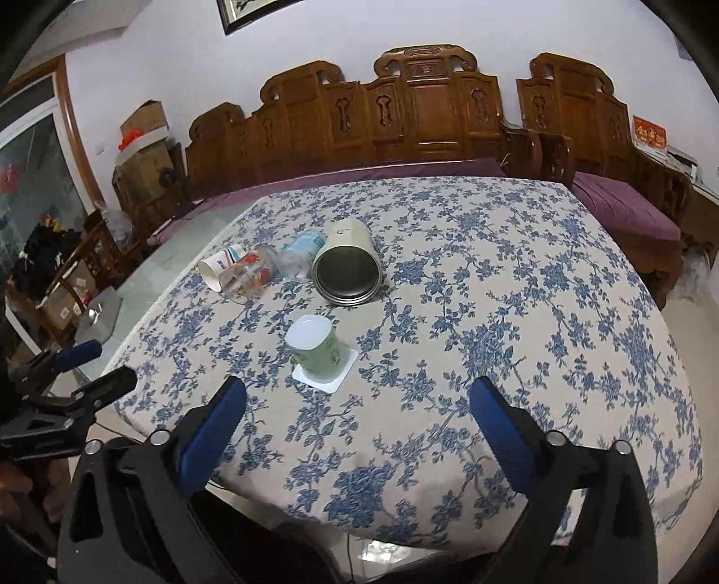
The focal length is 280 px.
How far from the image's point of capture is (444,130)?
1.131 meters

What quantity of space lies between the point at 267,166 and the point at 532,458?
180.4cm

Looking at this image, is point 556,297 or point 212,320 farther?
point 212,320

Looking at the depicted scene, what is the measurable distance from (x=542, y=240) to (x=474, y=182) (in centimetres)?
31.8

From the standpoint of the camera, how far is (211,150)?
1542 mm

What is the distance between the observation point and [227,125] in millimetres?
1418

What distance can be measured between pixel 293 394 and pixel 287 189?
1243 millimetres

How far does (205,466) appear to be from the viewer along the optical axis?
0.233ft

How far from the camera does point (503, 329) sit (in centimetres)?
29.9

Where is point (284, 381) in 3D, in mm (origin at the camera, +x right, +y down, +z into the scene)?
(-87, 93, 309)

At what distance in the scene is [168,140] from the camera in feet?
5.231

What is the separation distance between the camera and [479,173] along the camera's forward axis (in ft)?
3.255

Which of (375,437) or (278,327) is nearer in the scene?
(375,437)

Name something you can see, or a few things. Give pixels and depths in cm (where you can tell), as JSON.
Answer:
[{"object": "carved wooden bench", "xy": [405, 112], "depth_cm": 114.0}, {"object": "clear plastic cup", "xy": [299, 257]}, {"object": "white square coaster", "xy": [326, 386], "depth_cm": 29.4}, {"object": "white paper cup", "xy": [219, 266]}, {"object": "cream steel-lined tumbler", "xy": [346, 267], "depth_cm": 38.6}, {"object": "green cup", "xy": [316, 344], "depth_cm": 26.2}]

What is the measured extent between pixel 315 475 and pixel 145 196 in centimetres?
219.0

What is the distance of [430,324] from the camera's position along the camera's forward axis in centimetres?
33.0

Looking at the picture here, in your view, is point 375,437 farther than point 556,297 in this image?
No

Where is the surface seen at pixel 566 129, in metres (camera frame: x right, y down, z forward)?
(1.049, -0.876, 0.882)
